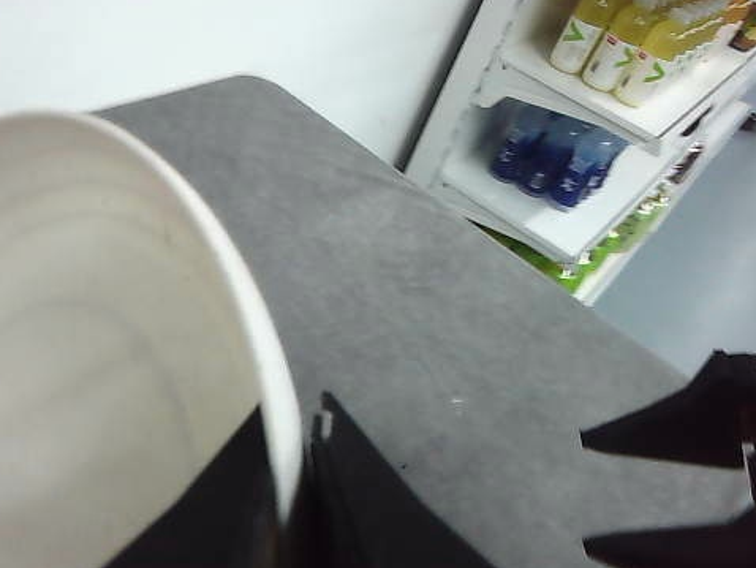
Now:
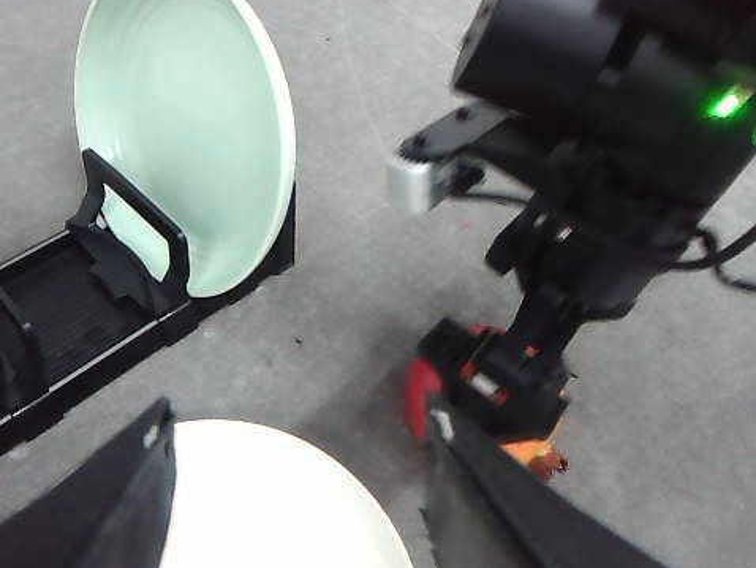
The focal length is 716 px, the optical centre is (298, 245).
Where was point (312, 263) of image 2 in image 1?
out of view
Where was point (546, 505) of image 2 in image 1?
on the gripper
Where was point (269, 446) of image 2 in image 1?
out of view
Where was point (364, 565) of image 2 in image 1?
out of view
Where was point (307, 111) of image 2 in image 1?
hidden
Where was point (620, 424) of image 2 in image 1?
out of view
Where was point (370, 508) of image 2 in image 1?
out of view
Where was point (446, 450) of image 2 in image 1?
on the gripper
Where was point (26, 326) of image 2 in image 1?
out of view
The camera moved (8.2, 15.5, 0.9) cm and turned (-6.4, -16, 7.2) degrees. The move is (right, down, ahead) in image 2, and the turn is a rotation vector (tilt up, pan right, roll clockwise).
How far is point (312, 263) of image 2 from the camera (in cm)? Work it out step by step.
In image 1: out of view, so can't triangulate
Estimated depth ~ 49.2 cm
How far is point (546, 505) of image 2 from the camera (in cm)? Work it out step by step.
In image 1: it moves with the camera, so can't triangulate
Estimated depth ~ 8.9 cm
